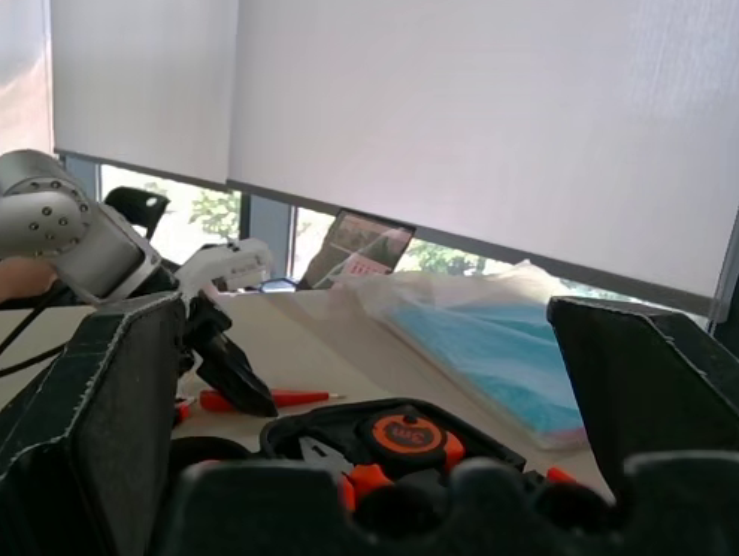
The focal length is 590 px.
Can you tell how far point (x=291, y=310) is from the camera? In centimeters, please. Point (x=291, y=310) sits about 69.5 centimeters away.
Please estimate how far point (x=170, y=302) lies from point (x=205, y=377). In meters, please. ~0.348 meters
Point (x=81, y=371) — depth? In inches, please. I'd estimate 2.5 inches.
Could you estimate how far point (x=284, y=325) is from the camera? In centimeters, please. Somewhere near 64.7 centimeters.
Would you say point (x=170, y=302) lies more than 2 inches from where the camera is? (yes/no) Yes.
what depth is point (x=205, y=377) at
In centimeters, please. The depth is 42.5 centimeters.
